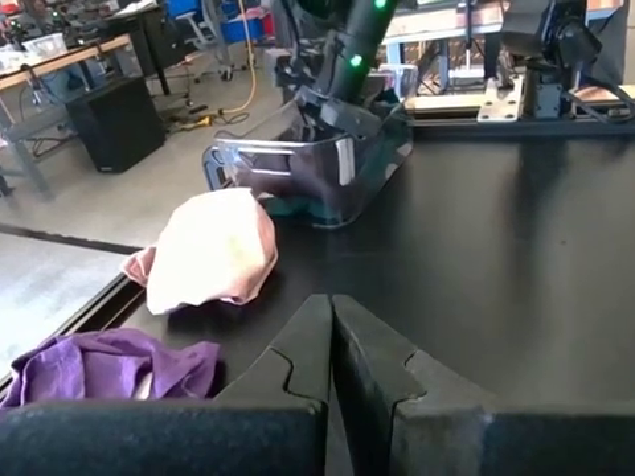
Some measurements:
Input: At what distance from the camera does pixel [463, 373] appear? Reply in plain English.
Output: The camera sees pixel [463, 373] at a depth of 29.3 cm.
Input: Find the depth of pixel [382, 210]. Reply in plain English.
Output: The camera's distance to pixel [382, 210] comes out to 48.6 cm.
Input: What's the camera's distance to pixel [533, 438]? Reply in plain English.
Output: The range from the camera to pixel [533, 438] is 3.7 cm.
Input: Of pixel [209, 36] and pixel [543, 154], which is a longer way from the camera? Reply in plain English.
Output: Ranking pixel [209, 36] and pixel [543, 154] by depth, the farther comes out as pixel [209, 36].
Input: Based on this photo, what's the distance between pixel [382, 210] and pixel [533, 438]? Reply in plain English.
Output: The vector from pixel [382, 210] to pixel [533, 438] has a length of 45.5 cm.
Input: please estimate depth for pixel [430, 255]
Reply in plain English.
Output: In this image, the depth of pixel [430, 255] is roughly 40.5 cm.
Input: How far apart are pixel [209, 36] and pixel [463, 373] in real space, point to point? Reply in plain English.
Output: The distance of pixel [209, 36] from pixel [463, 373] is about 533.3 cm.
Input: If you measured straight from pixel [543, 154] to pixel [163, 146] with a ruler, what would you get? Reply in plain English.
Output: The real-world distance between pixel [543, 154] and pixel [163, 146] is approximately 363.4 cm.
